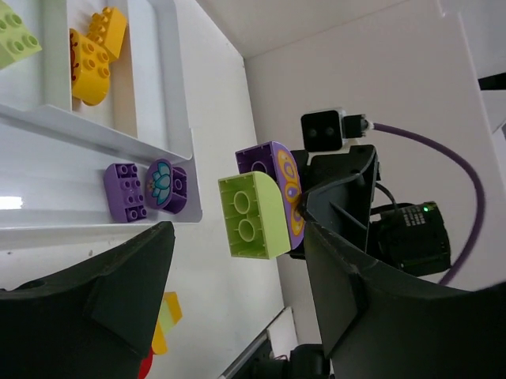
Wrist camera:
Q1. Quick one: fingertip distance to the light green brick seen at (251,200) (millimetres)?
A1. roughly 21 millimeters

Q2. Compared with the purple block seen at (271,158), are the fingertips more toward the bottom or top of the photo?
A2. bottom

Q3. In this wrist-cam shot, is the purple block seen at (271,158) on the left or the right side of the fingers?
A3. right

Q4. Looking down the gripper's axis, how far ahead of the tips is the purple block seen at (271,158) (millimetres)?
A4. roughly 47 millimeters

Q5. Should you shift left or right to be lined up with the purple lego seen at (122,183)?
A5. left

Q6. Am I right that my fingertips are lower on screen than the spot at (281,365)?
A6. no

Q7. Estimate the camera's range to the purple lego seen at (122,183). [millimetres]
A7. roughly 313 millimeters

